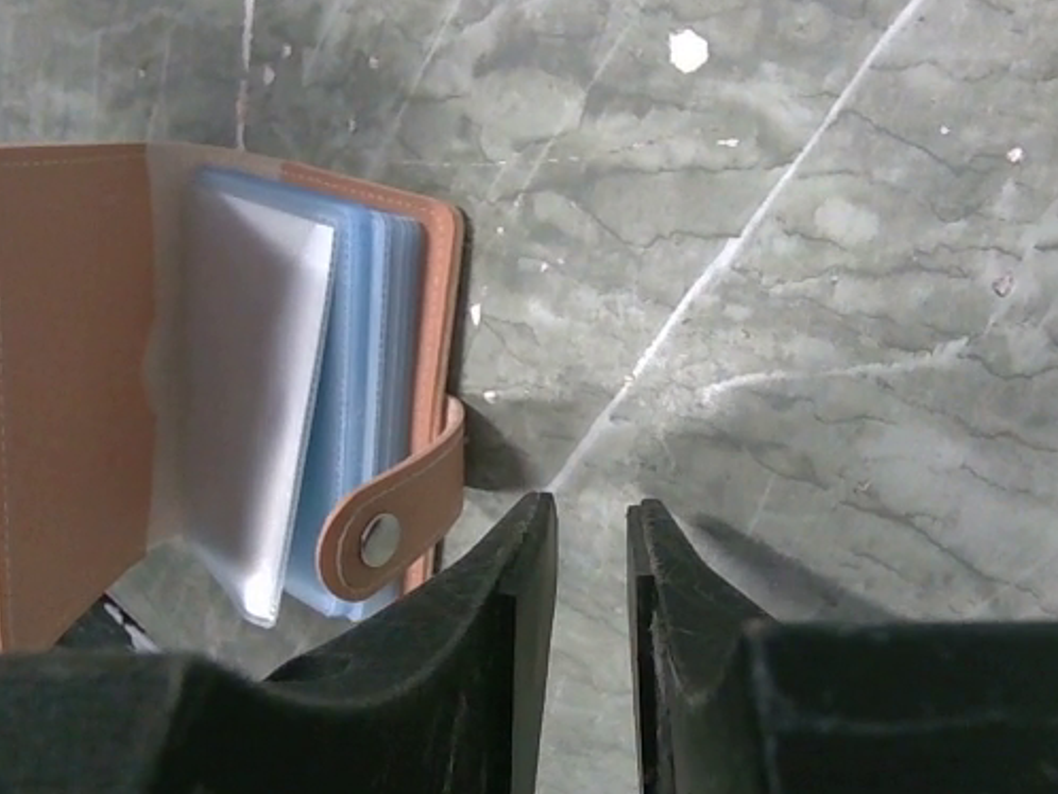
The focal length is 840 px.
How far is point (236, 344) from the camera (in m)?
0.180
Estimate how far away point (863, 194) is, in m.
0.129
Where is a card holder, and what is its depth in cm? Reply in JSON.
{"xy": [100, 287], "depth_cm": 16.6}
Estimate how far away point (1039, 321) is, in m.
0.119
